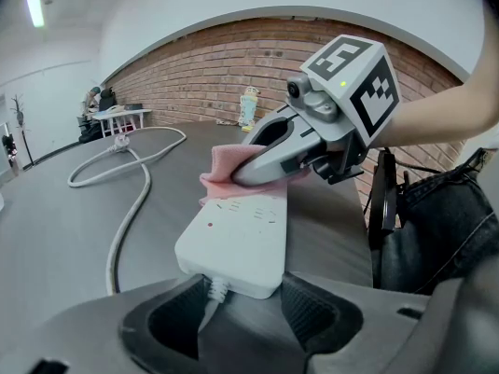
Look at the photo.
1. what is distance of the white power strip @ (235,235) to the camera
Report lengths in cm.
11.5 centimetres, roughly.
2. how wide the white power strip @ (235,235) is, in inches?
The white power strip @ (235,235): about 3.4 inches.
